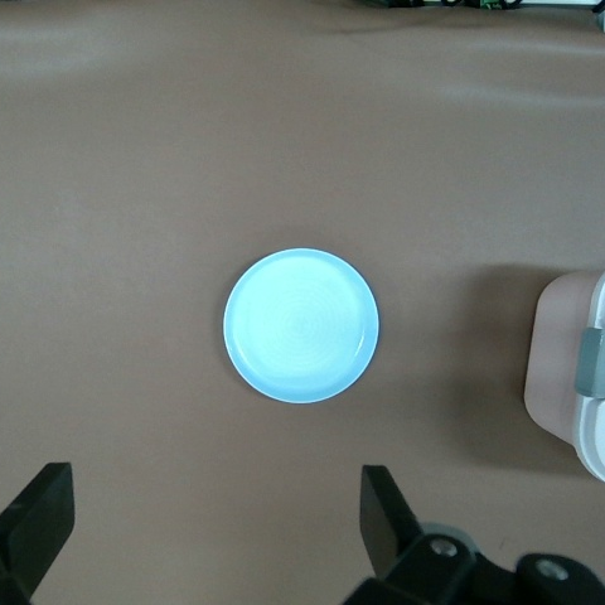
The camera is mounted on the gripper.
### Range to the light blue plate? Give it in inches.
23.6 in

### Not the length, the width: how wide is the light blue plate? Give it in inches.
7.3 in

